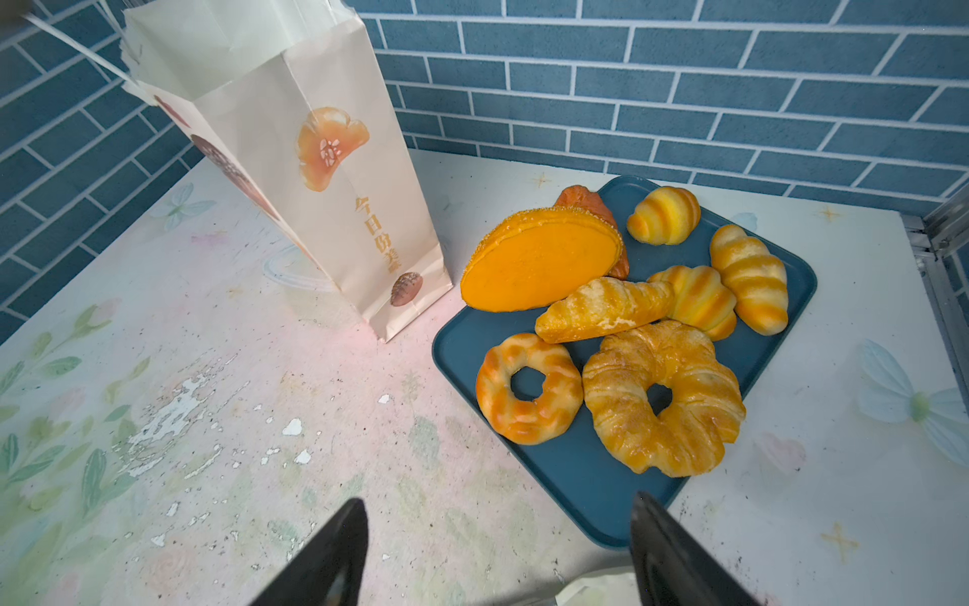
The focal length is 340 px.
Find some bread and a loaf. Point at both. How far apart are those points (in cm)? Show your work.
Bread: pixel (662, 399), depth ≈ 34.0 cm
Loaf: pixel (540, 262), depth ≈ 36.4 cm
Offset in the image plane ≈ 17.5 cm
Depth offset = 36.4 - 34.0 = 2.4 cm
Total distance = √(offset in the image plane² + depth offset²) = √(17.5² + 2.4²) = 17.7 cm
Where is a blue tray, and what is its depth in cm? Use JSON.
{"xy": [577, 483], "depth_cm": 31.3}
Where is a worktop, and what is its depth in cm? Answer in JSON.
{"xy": [236, 472], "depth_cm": 35.2}
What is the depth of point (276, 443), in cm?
36.3
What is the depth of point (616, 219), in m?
0.47
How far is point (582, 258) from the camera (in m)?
0.36
